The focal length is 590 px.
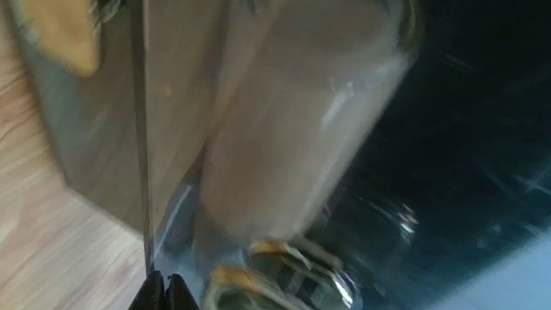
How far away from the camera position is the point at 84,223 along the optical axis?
36.6cm

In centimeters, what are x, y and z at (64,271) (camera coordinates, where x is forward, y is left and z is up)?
(37.8, 14.2, -7.8)

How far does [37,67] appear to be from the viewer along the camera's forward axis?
0.706 ft

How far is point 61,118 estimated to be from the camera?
24.6 cm

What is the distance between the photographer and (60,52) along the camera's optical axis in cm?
18.5

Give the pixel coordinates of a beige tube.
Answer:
(300, 108)

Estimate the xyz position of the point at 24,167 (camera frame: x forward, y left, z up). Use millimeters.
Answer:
(252, 113, -5)

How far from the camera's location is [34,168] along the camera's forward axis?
0.864ft

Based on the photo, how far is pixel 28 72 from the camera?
0.218m

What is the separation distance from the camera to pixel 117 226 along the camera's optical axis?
44.0 centimetres

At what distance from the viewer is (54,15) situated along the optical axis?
17.1 centimetres
